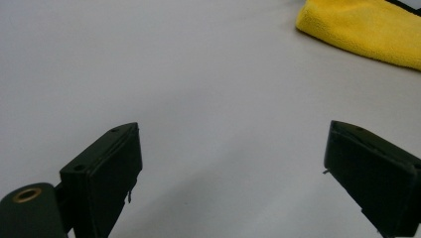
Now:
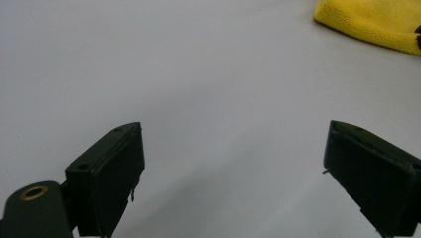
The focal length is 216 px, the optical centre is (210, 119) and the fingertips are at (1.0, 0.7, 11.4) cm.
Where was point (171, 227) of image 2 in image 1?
[168, 228]
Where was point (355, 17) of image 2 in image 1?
[334, 26]
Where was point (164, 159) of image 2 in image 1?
[160, 159]
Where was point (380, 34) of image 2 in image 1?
[357, 43]
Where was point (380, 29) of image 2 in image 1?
[357, 38]
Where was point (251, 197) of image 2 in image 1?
[246, 199]
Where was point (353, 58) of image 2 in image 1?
[333, 65]
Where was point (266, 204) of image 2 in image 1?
[261, 206]
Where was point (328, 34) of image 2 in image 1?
[310, 43]
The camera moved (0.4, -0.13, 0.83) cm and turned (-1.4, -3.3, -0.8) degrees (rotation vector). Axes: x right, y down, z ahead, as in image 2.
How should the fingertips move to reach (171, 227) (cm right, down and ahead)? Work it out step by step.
Same point in image 1: (168, 228)
Lens distortion: small
Without the rotation = (168, 228) rotated by (1.4, 3.3, 0.8) degrees = (180, 220)
Parallax in x = 180 - 171 = 9 px, too small to triangulate
Depth by eye ≈ 12.3 cm
Right of the camera = (x - centre x) * depth / focal length = (171 - 210) * 12.3 / 216 = -2.2 cm
Down from the camera = (y - centre y) * depth / focal length = (227 - 119) * 12.3 / 216 = 6.2 cm
From the fingertips = (right, down, depth) - fingertips = (-2.2, 6.2, 12.3) - (1.0, 0.7, 11.4) = (-3.2, 5.5, 0.9) cm
If I closed now, would that point be between the fingertips? no
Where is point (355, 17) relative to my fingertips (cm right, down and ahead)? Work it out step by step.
Same point in image 1: (334, 26)
Lens distortion: small
Without the rotation = (334, 26) rotated by (1.4, 3.3, 0.8) degrees = (354, 18)
Parallax in x = 354 - 355 = -1 px, too small to triangulate
Depth by eye ≈ 25.4 cm
Right of the camera ≈ 17.3 cm
Down from the camera ≈ -12.1 cm
From the fingertips = (right, down, depth) - fingertips = (17.3, -12.1, 25.4) - (1.0, 0.7, 11.4) = (16.3, -12.8, 14.0) cm
If I closed now, would that point be between the fingertips? no
